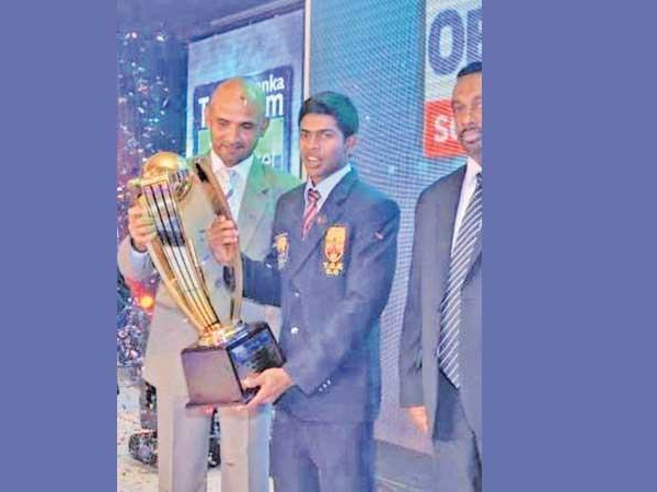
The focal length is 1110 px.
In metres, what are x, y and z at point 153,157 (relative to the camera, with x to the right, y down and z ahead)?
(-0.58, -0.29, 3.68)

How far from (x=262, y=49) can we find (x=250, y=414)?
3.81 feet

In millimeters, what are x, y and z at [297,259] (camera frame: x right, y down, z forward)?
(-97, 42, 3442)

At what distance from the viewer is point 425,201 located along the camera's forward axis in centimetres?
330

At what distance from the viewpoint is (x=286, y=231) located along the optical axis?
11.4 ft

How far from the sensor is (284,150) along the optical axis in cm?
351

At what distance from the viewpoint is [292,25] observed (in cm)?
348

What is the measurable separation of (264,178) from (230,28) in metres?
0.51

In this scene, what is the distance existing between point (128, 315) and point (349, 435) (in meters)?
0.91

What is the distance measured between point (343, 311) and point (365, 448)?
0.42 m

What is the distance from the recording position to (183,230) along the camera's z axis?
3579 mm

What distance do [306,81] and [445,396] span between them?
1056mm

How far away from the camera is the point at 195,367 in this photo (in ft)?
11.5

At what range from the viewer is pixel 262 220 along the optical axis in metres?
3.54

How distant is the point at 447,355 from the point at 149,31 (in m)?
1.47

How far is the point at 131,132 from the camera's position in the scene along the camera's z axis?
372 centimetres

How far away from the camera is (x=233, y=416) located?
3519mm

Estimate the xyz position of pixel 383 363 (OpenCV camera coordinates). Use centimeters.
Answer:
(17, 35, 335)
